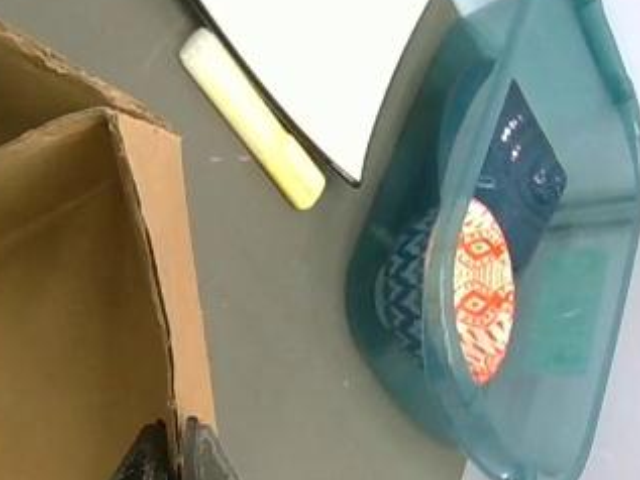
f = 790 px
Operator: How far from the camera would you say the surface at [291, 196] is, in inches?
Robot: roughly 18.1 in
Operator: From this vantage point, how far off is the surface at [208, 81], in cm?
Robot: roughly 41.2 cm
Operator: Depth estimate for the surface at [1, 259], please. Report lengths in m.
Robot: roughly 0.150 m
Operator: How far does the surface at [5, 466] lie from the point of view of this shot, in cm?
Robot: roughly 16.3 cm
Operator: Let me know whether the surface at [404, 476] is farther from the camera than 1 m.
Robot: no
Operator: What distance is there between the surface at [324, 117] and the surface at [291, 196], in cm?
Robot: roughly 5.0 cm
